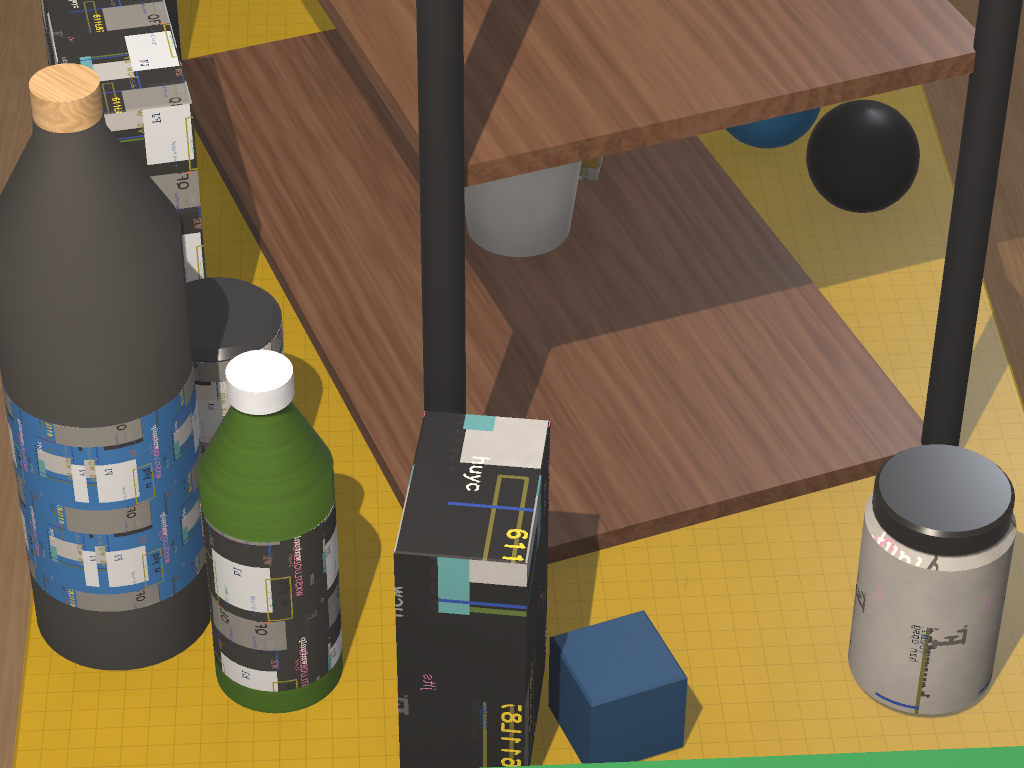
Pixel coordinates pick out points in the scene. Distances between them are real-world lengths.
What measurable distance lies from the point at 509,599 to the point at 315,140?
55.1cm

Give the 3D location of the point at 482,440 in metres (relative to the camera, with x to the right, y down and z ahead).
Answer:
(-0.013, 0.025, 1.229)

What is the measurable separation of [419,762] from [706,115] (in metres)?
0.324

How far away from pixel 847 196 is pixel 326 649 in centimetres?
47.2

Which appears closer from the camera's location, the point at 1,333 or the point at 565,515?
the point at 1,333

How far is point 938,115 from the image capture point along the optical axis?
293.6cm

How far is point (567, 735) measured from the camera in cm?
129.7

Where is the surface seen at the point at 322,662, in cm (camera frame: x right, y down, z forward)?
(-9.0, 13.2, 130.4)

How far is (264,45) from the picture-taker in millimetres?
1746

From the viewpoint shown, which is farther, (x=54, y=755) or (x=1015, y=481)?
(x=1015, y=481)

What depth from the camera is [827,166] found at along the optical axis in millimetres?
1594

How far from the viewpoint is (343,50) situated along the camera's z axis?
1.742 metres

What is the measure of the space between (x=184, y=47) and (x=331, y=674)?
58.6cm

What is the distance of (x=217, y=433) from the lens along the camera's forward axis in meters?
1.239

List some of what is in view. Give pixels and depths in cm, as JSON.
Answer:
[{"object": "jar", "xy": [932, 579], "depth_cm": 125.0}]

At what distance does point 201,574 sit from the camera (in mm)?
1333

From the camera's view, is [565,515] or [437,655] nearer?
[437,655]

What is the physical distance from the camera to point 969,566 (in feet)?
4.092
